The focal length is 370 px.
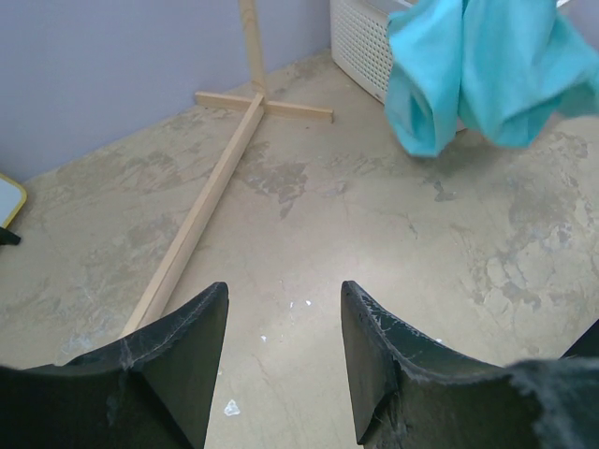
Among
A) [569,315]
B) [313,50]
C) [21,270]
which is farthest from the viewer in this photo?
[313,50]

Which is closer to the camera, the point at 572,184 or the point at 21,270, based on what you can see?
the point at 21,270

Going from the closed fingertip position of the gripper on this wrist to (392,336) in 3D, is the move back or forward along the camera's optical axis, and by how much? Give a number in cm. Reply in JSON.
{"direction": "back", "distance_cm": 6.0}

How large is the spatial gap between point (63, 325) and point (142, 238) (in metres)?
0.15

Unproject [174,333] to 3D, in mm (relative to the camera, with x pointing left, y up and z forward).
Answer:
(32, -26, 90)

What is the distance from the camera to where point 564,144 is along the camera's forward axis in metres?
0.61

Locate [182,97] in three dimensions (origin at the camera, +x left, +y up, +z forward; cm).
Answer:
(23.6, 25.1, 69.8)

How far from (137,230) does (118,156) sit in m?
0.18

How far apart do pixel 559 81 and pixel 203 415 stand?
41.4 cm

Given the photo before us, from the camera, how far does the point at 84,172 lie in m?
0.62

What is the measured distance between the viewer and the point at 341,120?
0.67 meters

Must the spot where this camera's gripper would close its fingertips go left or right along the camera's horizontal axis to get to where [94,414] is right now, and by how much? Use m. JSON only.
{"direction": "left", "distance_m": 0.022}

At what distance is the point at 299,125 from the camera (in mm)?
665

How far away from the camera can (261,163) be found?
616 mm

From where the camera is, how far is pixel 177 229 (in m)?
0.55

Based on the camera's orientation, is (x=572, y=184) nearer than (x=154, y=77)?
Yes

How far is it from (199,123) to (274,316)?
41.1 cm

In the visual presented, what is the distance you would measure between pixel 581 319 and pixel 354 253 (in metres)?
0.29

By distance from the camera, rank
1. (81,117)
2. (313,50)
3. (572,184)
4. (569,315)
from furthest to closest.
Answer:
(313,50), (81,117), (572,184), (569,315)

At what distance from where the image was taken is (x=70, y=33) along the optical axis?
0.53 meters

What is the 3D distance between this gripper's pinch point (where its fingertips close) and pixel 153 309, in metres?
0.35

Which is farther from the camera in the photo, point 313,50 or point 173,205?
point 313,50

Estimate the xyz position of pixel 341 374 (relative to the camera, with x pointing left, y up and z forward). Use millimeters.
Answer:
(-43, -170, 419)

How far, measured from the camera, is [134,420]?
6.3cm

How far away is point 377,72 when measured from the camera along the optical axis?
643 millimetres

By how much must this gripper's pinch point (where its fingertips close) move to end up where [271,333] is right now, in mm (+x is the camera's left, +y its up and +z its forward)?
(32, -106, 302)

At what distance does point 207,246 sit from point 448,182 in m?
0.38
